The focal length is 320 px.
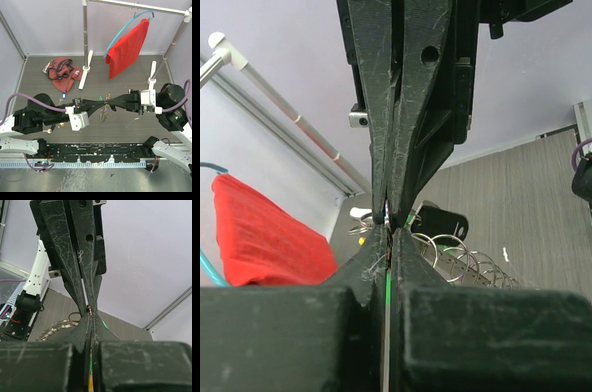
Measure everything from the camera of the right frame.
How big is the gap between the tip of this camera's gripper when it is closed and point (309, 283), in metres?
0.400

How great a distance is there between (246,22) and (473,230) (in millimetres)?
671

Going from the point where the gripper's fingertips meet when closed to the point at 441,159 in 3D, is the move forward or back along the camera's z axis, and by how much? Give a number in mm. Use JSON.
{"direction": "forward", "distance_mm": 38}

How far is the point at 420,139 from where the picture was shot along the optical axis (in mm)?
160

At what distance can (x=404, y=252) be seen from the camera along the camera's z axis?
0.108m

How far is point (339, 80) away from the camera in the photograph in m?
0.768

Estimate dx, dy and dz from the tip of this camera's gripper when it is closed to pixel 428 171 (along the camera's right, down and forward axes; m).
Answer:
(0.022, -0.031, 0.030)

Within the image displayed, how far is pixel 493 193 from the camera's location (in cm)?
70.7

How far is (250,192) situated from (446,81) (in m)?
0.582

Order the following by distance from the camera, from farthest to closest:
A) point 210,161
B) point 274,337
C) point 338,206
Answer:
1. point 338,206
2. point 210,161
3. point 274,337

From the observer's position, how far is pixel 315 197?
39.72 inches

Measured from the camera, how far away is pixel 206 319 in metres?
0.032

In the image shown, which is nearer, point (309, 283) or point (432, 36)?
point (432, 36)

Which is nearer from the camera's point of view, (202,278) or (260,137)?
(202,278)

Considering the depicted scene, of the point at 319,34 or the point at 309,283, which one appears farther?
the point at 319,34

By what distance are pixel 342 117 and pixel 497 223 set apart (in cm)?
48.8

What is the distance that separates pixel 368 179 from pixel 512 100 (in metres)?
0.503

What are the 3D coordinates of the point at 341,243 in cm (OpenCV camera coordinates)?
(-15.9, 14.0, 93.4)

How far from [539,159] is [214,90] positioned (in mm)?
804

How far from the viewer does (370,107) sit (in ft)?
0.486

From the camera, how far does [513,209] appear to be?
654 mm

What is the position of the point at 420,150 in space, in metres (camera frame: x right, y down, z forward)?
(0.013, -0.024, 0.167)

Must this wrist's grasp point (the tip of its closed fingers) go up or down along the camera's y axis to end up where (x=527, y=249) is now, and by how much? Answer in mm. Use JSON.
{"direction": "down", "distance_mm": 80}

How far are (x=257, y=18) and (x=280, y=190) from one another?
43.3 cm

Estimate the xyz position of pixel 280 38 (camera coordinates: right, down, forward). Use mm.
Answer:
(-259, -353, 709)

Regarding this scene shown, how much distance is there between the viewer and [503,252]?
61.1 cm

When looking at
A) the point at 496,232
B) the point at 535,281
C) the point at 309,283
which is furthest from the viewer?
the point at 496,232
